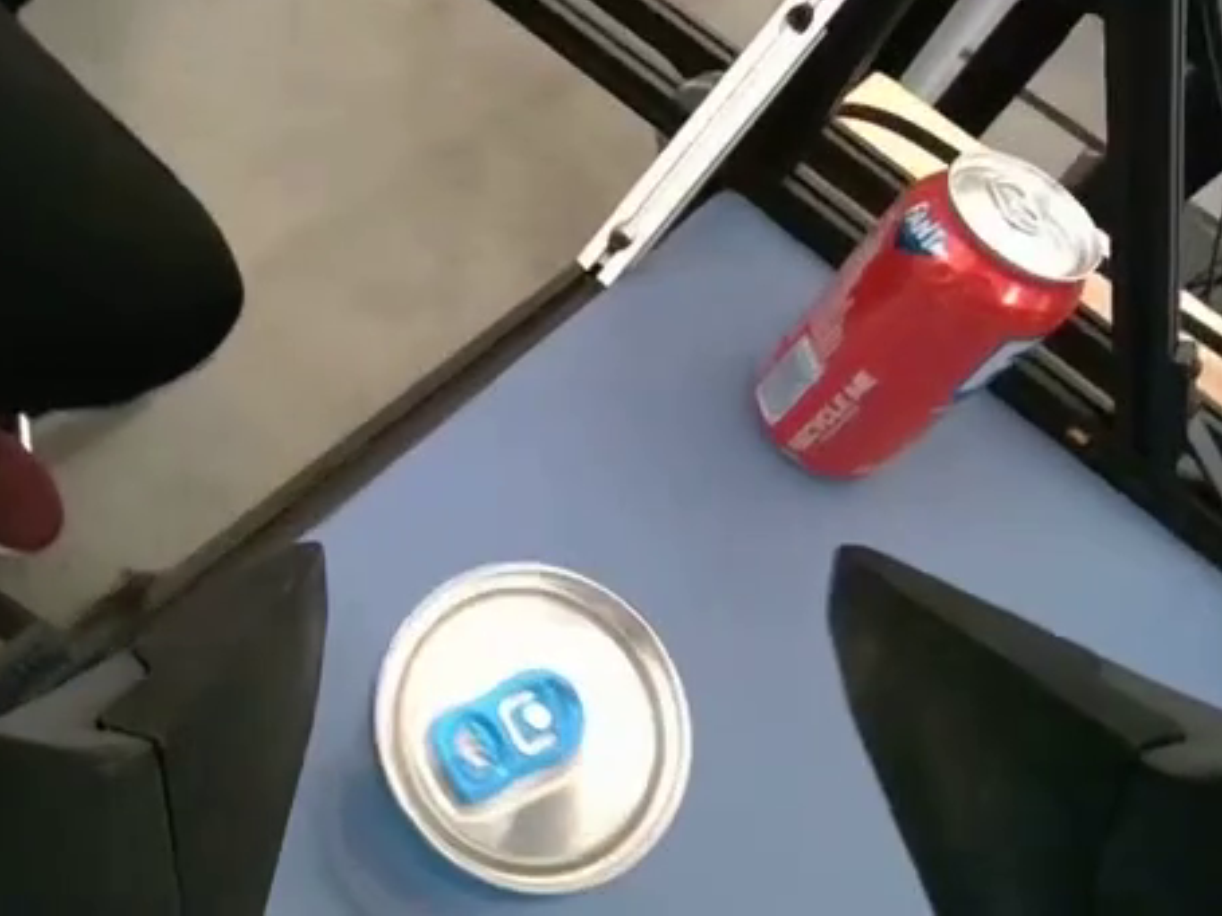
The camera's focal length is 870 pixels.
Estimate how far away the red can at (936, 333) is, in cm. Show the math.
Actual span ≈ 6.2 cm
Opposite edges: (863, 242), (979, 387)
Apparent span = √((979 - 863)² + (387 - 242)²) = 186 px
Depth = focal length × actual span / apparent span = 870 × 6.2 / 186 = 29.0 cm
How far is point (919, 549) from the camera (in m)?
0.349
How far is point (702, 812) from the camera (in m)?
0.273
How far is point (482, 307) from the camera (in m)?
1.368
